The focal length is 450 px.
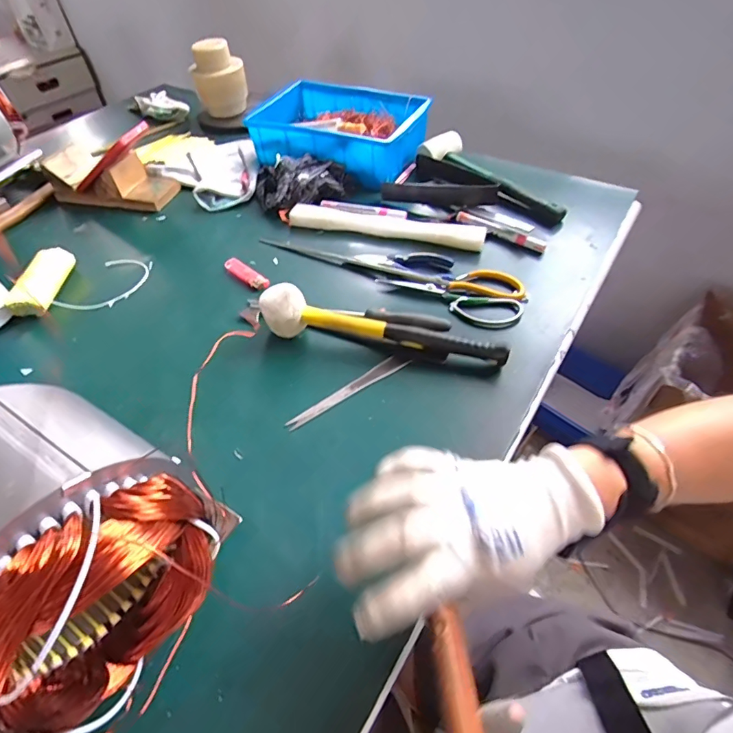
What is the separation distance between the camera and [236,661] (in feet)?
1.101

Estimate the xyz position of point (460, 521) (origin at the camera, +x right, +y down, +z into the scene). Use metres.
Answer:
(0.059, 0.097, 0.283)

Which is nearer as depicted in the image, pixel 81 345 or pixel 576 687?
pixel 576 687

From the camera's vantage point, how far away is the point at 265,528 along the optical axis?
404 mm

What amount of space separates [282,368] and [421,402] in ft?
0.538

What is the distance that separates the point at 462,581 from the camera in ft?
0.869

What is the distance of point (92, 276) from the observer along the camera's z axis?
67.6 cm

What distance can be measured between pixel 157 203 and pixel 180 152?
0.562 ft

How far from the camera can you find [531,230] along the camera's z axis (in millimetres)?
660

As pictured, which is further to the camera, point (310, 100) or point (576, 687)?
point (310, 100)

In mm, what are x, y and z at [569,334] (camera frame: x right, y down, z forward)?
(249, -39, 555)

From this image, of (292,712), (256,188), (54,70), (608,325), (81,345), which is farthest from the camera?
(54,70)

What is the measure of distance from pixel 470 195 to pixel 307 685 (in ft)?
2.214

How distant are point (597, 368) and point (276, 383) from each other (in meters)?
1.289

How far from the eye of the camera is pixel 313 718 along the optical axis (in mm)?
326

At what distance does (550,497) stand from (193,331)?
0.464m

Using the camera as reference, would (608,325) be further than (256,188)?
Yes

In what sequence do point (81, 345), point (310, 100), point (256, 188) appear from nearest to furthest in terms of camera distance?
point (81, 345) → point (256, 188) → point (310, 100)

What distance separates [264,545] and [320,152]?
658 mm

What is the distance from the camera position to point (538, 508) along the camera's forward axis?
0.291 metres

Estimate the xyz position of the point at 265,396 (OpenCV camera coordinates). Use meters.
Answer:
(-0.111, 0.033, 0.493)

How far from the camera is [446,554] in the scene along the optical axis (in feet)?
0.895

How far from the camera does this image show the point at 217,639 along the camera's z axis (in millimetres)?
339
